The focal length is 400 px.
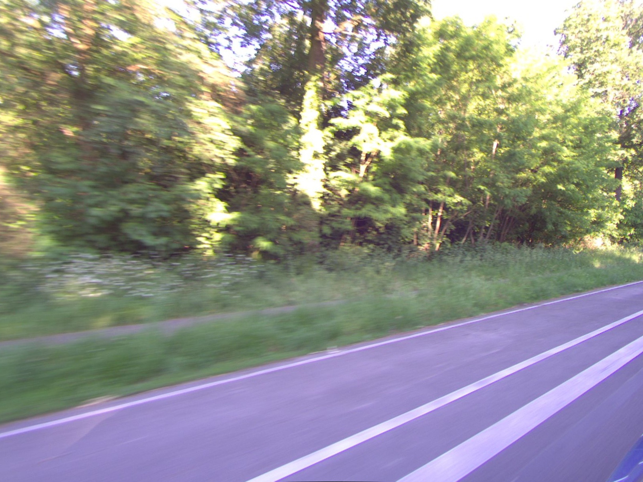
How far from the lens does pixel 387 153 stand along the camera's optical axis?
13.3 metres

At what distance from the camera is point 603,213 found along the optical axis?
26.2 meters

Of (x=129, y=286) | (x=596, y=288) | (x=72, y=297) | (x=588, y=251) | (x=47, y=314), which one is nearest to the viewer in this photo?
(x=47, y=314)

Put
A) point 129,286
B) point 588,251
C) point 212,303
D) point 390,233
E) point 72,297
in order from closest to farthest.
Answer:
point 72,297, point 129,286, point 212,303, point 390,233, point 588,251

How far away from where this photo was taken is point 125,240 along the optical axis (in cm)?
1008

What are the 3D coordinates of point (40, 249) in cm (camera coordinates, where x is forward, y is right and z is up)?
(841, -577, -16)

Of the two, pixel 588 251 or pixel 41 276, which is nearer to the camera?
pixel 41 276

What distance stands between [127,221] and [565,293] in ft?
38.7

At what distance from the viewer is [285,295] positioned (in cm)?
1030

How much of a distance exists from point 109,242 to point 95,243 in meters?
0.38

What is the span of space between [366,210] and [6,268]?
1006 centimetres

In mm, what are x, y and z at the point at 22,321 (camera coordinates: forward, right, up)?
(6780, -4936, -1287)

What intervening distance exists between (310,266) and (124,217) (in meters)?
6.00

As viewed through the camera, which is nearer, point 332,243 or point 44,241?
point 44,241

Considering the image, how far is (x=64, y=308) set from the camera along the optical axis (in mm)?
7272

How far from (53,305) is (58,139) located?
15.7 ft

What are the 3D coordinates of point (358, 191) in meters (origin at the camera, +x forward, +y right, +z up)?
(15.37, 1.43, 1.84)

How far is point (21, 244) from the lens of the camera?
913cm

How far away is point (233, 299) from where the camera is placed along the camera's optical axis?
9.16 m

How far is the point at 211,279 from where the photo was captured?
30.9 feet

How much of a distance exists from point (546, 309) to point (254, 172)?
9.01 metres

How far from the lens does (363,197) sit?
16502 millimetres

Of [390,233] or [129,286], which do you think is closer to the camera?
[129,286]
